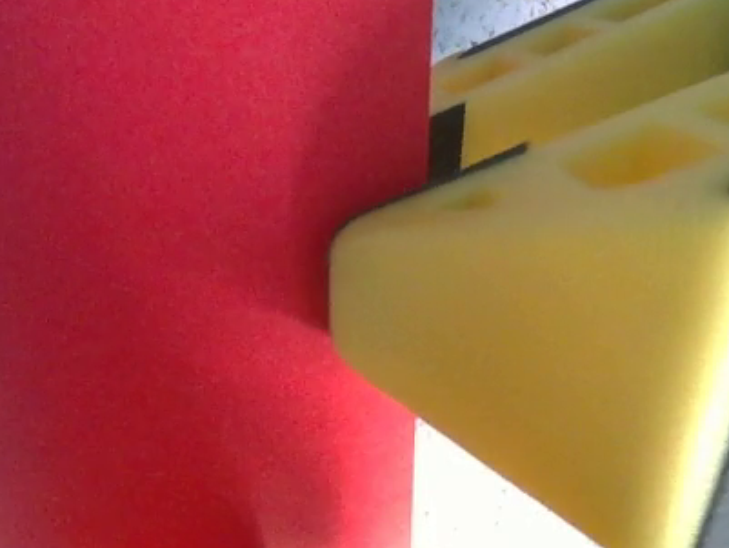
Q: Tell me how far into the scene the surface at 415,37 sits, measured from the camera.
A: Approximately 7.2 cm.
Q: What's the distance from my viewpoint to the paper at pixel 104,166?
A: Approximately 6.4 cm.
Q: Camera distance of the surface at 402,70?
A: Approximately 7.3 cm.
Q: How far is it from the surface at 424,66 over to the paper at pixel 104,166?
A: Approximately 3.3 cm.
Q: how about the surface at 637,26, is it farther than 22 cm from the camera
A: Nope.
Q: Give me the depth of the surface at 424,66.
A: Approximately 7.3 cm.
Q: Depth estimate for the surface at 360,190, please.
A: Approximately 7.6 cm.
